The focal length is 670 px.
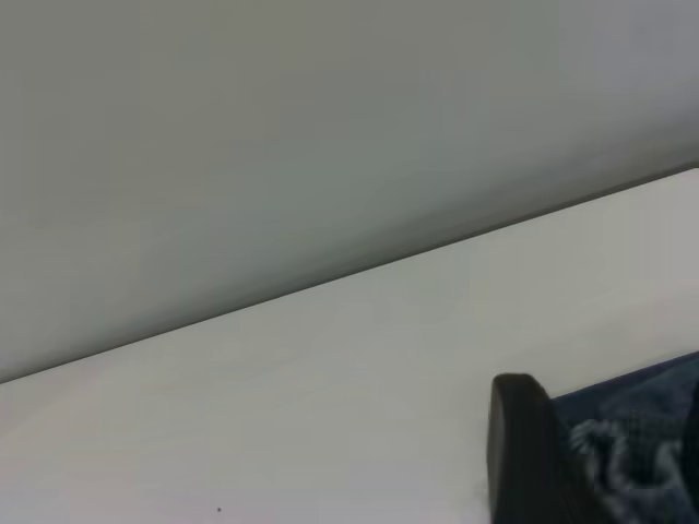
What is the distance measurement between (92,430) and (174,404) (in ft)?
0.225

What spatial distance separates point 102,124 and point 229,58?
96 millimetres

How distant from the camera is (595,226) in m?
0.541

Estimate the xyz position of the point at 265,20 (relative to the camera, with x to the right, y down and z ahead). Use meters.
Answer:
(-0.057, -0.155, 0.420)

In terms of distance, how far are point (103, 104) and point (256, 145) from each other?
0.108 metres

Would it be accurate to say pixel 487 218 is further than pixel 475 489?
Yes

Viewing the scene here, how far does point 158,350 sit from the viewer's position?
0.569 meters

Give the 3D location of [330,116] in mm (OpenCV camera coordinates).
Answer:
(-20, -112, 490)

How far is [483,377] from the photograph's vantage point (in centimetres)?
47.9

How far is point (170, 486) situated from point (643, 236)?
0.403 m

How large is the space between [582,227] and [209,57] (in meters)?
0.316

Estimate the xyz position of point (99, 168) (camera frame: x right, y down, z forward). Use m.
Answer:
(-0.179, -0.070, 0.470)

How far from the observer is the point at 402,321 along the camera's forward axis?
0.529 meters

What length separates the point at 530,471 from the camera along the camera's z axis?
0.092m

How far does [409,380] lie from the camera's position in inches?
19.43

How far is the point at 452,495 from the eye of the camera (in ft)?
1.410

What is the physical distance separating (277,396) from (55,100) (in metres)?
0.257

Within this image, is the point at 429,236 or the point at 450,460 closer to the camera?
the point at 450,460

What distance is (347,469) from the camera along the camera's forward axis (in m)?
0.460

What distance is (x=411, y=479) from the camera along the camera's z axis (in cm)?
44.4
